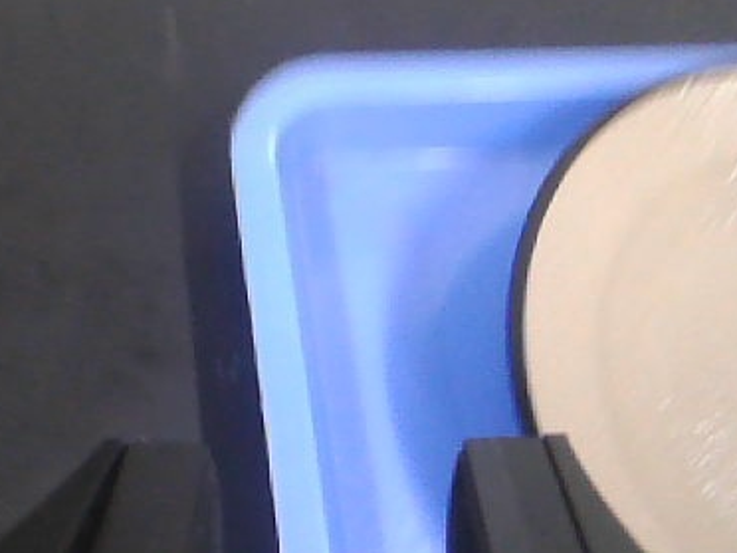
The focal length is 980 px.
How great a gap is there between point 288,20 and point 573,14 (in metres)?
0.124

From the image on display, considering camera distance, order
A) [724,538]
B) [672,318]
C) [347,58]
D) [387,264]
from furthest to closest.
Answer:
[347,58] > [387,264] > [672,318] > [724,538]

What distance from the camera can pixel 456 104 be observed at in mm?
356

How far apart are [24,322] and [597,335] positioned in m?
0.184

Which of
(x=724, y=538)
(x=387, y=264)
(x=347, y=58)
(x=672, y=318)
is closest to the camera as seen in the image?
(x=724, y=538)

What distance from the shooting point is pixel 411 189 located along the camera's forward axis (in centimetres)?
37.0

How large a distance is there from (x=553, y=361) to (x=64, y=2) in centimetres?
23.0

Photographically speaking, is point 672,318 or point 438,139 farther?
point 438,139

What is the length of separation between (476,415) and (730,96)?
0.458ft

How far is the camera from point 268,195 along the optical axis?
0.315 meters

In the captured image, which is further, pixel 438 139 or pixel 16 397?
pixel 438 139

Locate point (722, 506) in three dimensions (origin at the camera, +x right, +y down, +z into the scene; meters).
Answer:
(0.108, 0.071, 0.307)

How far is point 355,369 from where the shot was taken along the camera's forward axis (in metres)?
0.337

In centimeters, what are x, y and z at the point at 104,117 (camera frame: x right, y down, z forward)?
(-9.7, -5.8, 35.5)

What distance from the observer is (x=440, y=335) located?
1.154 feet

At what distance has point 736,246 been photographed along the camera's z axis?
0.342m

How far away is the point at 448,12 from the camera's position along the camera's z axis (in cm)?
40.6

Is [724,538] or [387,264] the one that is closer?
[724,538]

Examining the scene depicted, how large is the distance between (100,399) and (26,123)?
0.107m

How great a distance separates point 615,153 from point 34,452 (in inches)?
8.15

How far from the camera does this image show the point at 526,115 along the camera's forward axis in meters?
0.372

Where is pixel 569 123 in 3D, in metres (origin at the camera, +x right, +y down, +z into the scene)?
(0.078, -0.059, 0.382)

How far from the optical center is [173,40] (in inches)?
14.76
